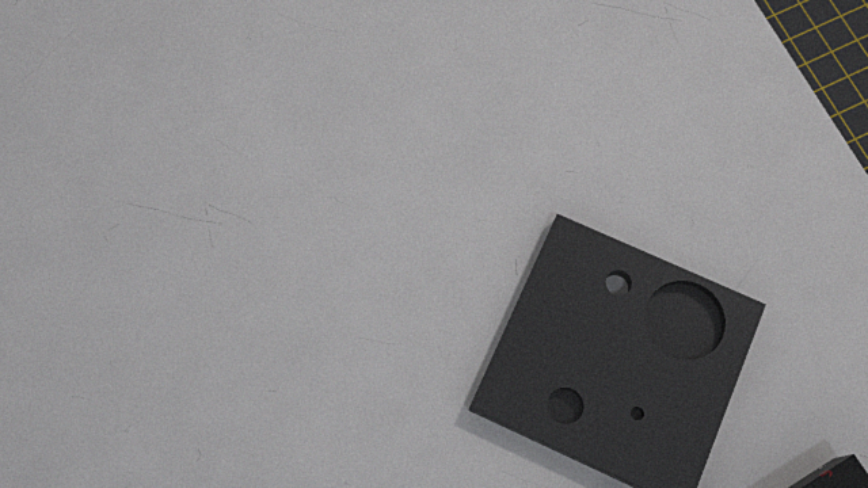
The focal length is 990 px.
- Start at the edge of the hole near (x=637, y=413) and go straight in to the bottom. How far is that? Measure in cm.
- 0.6 centimetres.
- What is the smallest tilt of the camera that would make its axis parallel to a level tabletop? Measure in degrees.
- 73 deg.
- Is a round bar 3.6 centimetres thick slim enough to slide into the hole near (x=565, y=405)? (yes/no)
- No.
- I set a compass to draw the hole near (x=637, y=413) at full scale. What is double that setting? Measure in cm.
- 0.8 centimetres.
